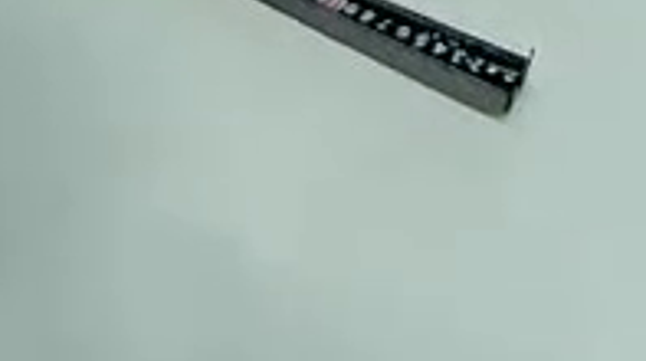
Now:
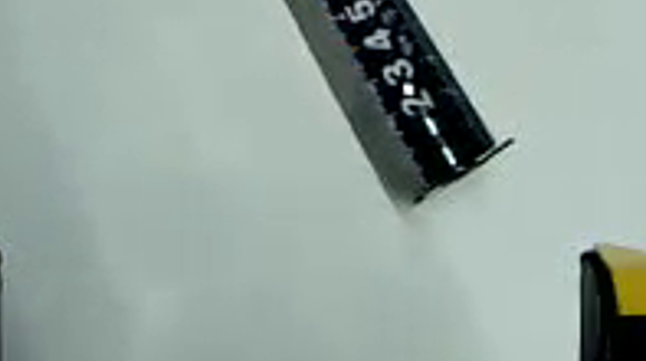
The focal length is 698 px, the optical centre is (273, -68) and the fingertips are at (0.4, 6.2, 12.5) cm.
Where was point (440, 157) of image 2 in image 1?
[504, 80]
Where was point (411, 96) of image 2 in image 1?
[472, 63]
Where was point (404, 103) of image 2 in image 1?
[471, 67]
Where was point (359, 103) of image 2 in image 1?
[445, 85]
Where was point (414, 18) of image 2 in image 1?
[452, 29]
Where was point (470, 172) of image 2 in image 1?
[522, 79]
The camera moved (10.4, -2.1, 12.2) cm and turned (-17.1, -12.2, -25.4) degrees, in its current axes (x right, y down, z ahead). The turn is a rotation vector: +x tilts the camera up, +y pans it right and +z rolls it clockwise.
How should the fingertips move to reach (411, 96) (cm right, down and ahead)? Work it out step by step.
Match in image 1: (472, 63)
Lens distortion: small
Corrected for the turn = (472, 63) rotated by (17.1, 12.2, 25.4) degrees = (597, -29)
Disparity in x = 597 - 411 = 186 px
Pixels from centre = 597 - 273 = 324 px
Depth = (focal length × move right - pixels from centre × move ahead) / disparity = (698 × 10.4 - 324 × 12.2) / 186 = (7259.2 - 3952.8) / 186 = 3306.4 / 186 = 17.8 cm
Right of the camera = (x - centre x) × depth / focal length = (411 - 273) × 17.8 / 698 = 3.5 cm
Down from the camera = (y - centre y) × depth / focal length = (96 - (-68)) × 17.8 / 698 = 4.2 cm
Offset = (right, down, depth) - fingertips = (3.5, 4.2, 17.8) - (0.4, 6.2, 12.5) = (3.1, -2.0, 5.3) cm
Between the fingers? no
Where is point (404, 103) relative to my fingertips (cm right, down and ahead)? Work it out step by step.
Match in image 1: (471, 67)
Lens distortion: small
Corrected for the turn = (471, 67) rotated by (17.1, 12.2, 25.4) degrees = (594, -26)
Disparity in x = 594 - 404 = 190 px
Pixels from centre = 594 - 273 = 321 px
Depth = (focal length × move right - pixels from centre × move ahead) / disparity = (698 × 10.4 - 321 × 12.2) / 190 = (7259.2 - 3916.2) / 190 = 3343 / 190 = 17.6 cm
Right of the camera = (x - centre x) × depth / focal length = (404 - 273) × 17.6 / 698 = 3.3 cm
Down from the camera = (y - centre y) × depth / focal length = (103 - (-68)) × 17.6 / 698 = 4.3 cm
Offset = (right, down, depth) - fingertips = (3.3, 4.3, 17.6) - (0.4, 6.2, 12.5) = (2.9, -1.9, 5.1) cm
Between the fingers? no
